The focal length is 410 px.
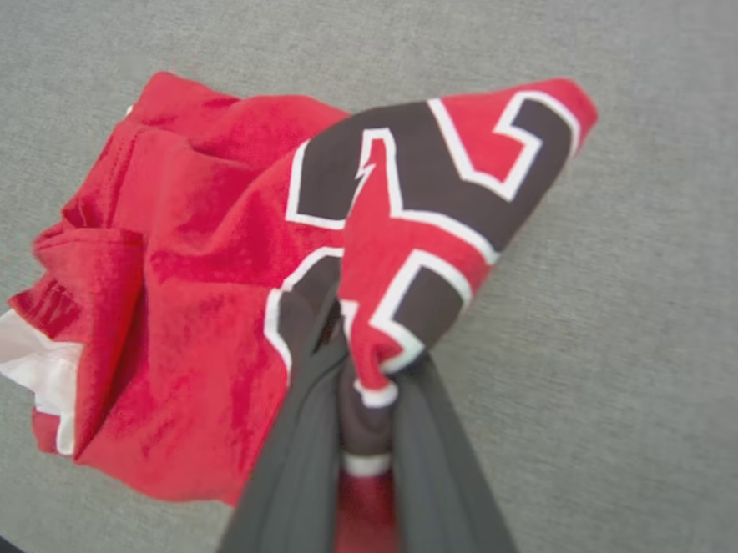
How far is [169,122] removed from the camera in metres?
0.19

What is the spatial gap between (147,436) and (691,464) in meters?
0.21

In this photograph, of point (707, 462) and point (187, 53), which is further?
point (187, 53)

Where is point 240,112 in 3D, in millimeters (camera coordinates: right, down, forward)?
(-59, -76, 181)

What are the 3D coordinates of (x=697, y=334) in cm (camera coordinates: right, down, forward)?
(13.5, 2.4, 16.8)

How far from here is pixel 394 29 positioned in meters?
0.22

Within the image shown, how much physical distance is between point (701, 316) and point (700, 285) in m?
0.01

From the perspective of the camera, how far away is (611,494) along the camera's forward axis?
0.16 metres

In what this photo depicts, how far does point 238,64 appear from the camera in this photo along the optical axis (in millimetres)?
222

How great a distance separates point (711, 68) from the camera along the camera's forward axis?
7.90 inches

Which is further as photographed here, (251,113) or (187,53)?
(187,53)

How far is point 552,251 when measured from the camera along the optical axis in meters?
0.18

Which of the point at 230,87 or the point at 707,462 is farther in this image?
the point at 230,87

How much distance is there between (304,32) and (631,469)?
0.27m

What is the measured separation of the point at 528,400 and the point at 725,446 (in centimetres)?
7.8

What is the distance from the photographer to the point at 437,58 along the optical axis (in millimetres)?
212

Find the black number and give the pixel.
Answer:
[411,165]

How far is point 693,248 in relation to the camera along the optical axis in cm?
17.6
